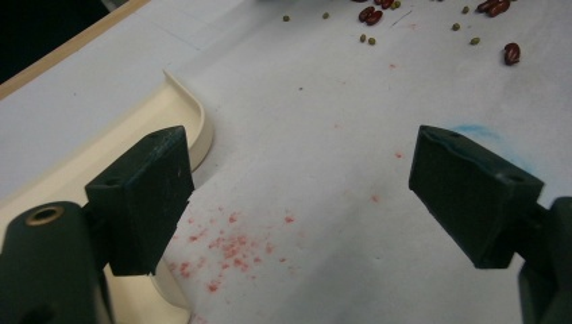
(1) Could you check which is nearer to the camera, the point at (73,196) or the point at (556,176)?
Solution: the point at (556,176)
(2) Give me the range from the camera to the point at (46,126). (in inches)
Solution: 10.3 in
(3) Kindly provide the distance between the point at (73,196) and the point at (402,304). (in inches)
Solution: 8.5 in
(4) Estimate the distance between the camera and the point at (509,85). (in inches)
Solution: 6.5 in
(5) Tell me how far into the scene the point at (196,274) sits, measured from the camera. (in inches)
Solution: 6.0 in
(6) I'm wondering how far the point at (556,176) is from the point at (321,70). (in inches)
Solution: 5.7 in
